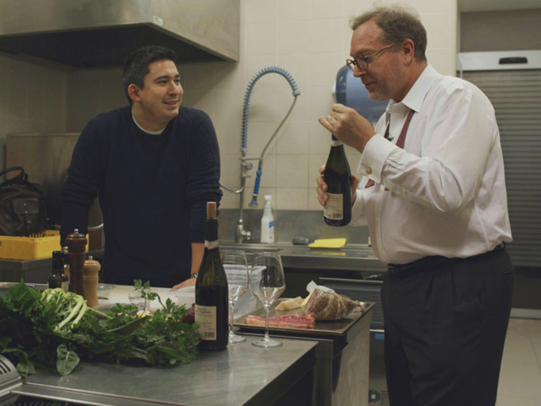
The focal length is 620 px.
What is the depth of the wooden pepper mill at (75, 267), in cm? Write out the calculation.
Endpoints: (77, 229), (72, 292)
True size ≈ 15.4 cm
Size in pixels = √((77 - 72)² + (292 - 229)²) = 63 px
Distance from the camera = focal length · true size / size in pixels = 620 · 15.4 / 63 = 151.6 cm
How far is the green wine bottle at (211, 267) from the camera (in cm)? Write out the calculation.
Endpoints: (211, 202), (211, 350)
True size ≈ 30.5 cm
Size in pixels = 350 - 202 = 148 px
Distance from the camera = focal length · true size / size in pixels = 620 · 30.5 / 148 = 127.8 cm
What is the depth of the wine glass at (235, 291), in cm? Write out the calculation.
Endpoints: (233, 250), (241, 342)
True size ≈ 19.8 cm
Size in pixels = √((241 - 233)² + (342 - 250)²) = 92 px
Distance from the camera = focal length · true size / size in pixels = 620 · 19.8 / 92 = 133.4 cm
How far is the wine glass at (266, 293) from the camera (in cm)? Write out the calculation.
Endpoints: (267, 252), (267, 348)
True size ≈ 20.6 cm
Size in pixels = 348 - 252 = 96 px
Distance from the camera = focal length · true size / size in pixels = 620 · 20.6 / 96 = 133.0 cm
